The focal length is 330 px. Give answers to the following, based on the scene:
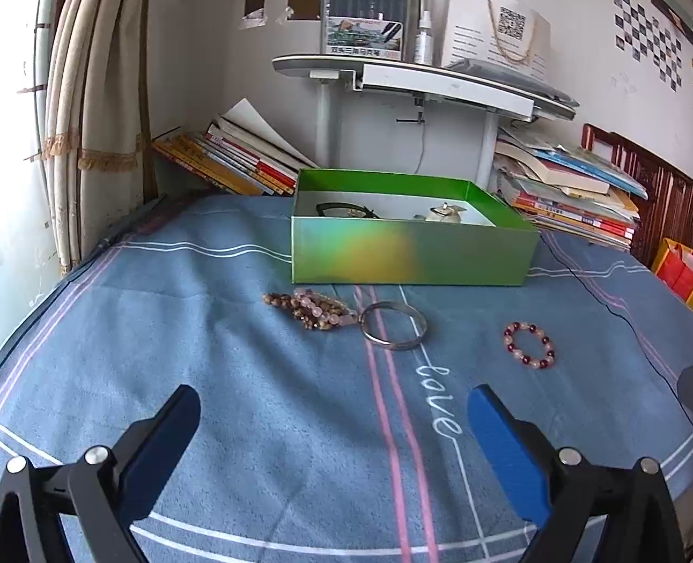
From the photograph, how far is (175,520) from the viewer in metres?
0.126

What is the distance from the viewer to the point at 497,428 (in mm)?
86

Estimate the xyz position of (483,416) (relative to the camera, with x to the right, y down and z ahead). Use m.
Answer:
(0.046, 0.045, 0.097)

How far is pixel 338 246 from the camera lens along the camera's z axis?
1.037ft

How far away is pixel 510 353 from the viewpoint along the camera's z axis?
0.266 metres

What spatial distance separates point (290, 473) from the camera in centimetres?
16.6

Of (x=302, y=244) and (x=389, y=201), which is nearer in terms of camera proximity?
(x=302, y=244)

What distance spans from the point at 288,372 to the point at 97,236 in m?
0.360

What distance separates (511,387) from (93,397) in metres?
0.329

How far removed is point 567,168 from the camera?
46.5cm

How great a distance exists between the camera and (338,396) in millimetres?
219

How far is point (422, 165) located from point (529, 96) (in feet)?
1.136

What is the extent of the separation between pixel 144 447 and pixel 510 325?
31.3 centimetres

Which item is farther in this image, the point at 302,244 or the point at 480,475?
the point at 302,244

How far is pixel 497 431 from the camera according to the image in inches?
3.37

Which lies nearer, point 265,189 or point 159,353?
point 159,353

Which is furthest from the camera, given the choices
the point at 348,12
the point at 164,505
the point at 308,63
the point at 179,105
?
the point at 179,105

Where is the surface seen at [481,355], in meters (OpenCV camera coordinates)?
(0.117, 0.062, 0.263)

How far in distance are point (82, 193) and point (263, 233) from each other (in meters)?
0.255

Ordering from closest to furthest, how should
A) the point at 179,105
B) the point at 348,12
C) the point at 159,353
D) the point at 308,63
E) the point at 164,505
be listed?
1. the point at 164,505
2. the point at 159,353
3. the point at 308,63
4. the point at 348,12
5. the point at 179,105

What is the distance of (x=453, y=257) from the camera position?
334 mm

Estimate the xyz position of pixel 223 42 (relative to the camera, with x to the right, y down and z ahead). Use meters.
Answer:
(-0.246, -0.503, 0.519)

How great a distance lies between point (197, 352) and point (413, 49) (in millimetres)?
564
